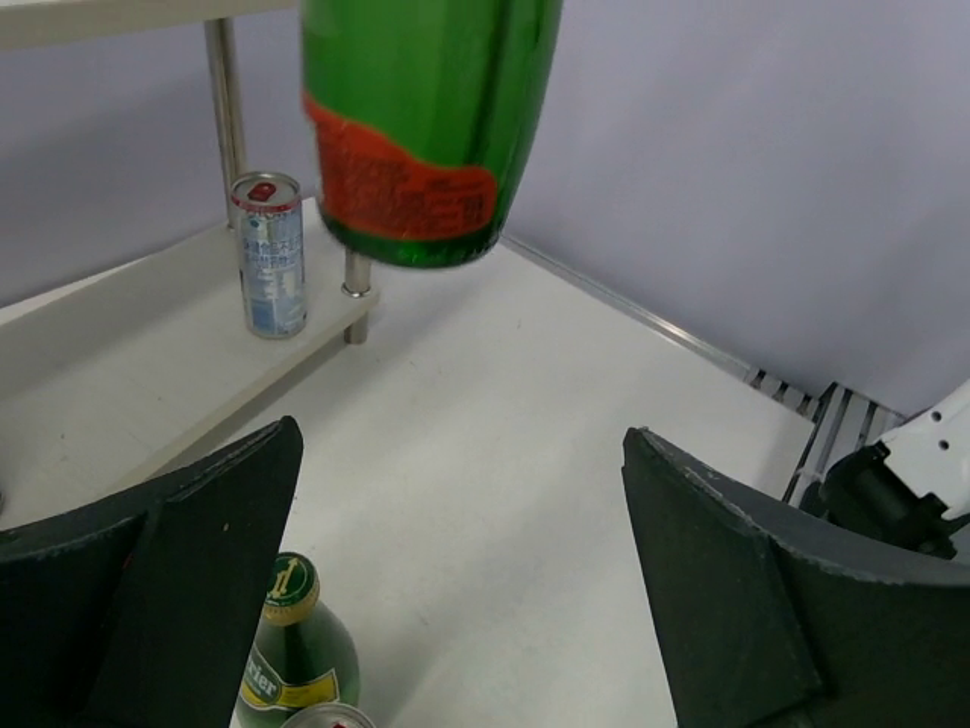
What side-to-side motion aligns the claw with the green cap? Use inches.
2.9in to the left
Would a 20in advance of the TCP along its approach vector fall short of the silver can near (267, 200)?
no
Would moving the gripper 1in in its pointing direction leave it still before the bottle near (422, 91)?
yes
distance left right from fingers to the silver can near (267, 200)? Use inches.
6.2in to the left
What is the projected distance from the fingertips to the green cap along the approach direction? Use inches.
0.2in
Give the horizontal offset in the image from the fingertips to the bottle near (422, 91). Use inches.
0.4in to the left
